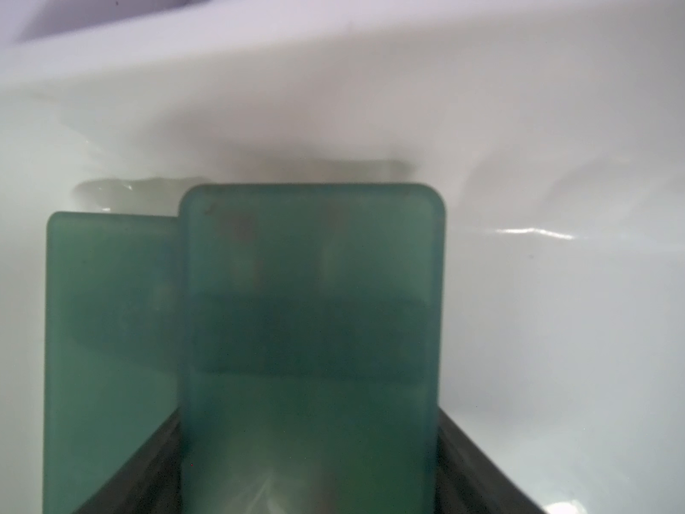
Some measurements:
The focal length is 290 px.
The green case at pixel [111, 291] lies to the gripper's left.
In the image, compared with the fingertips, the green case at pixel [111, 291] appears higher.
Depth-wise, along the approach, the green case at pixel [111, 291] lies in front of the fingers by 3.2 cm.
